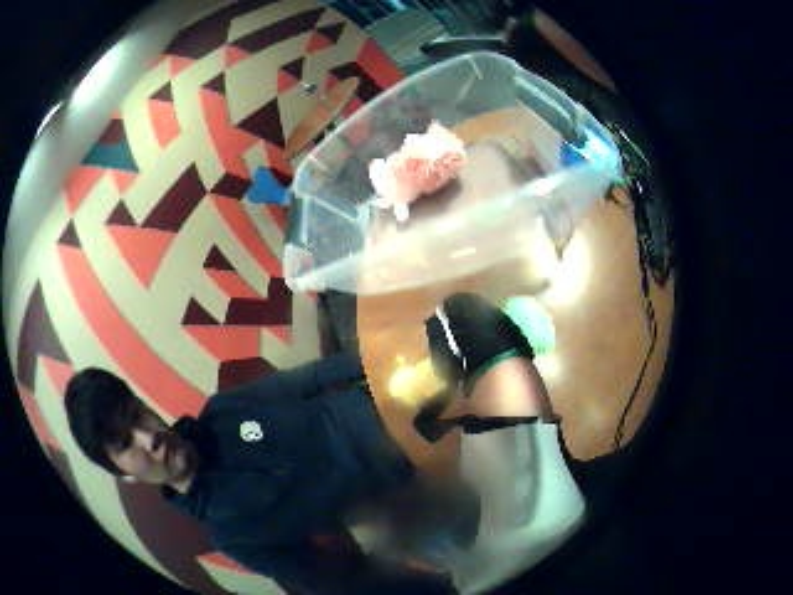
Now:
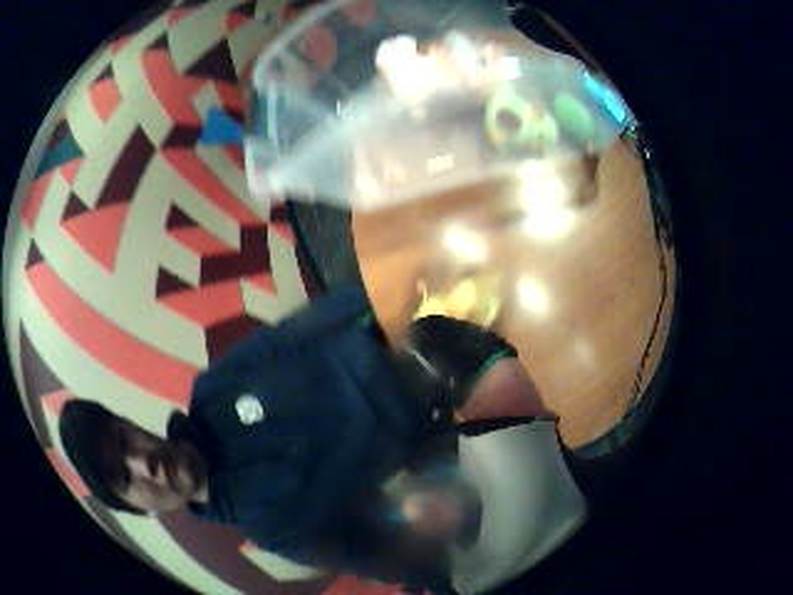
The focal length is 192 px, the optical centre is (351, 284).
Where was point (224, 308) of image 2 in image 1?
[241, 350]
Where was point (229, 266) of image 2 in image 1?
[253, 313]
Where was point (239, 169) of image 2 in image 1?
[277, 227]
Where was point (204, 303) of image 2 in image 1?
[225, 341]
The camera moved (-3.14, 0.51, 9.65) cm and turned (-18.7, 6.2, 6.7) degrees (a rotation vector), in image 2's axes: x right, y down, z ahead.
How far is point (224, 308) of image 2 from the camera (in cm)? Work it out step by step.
In image 1: (241, 350)
Lens distortion: too large to triangulate
Depth: about 105.3 cm
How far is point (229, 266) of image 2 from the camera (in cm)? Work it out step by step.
In image 1: (253, 313)
Lens distortion: too large to triangulate
Depth: about 118.3 cm
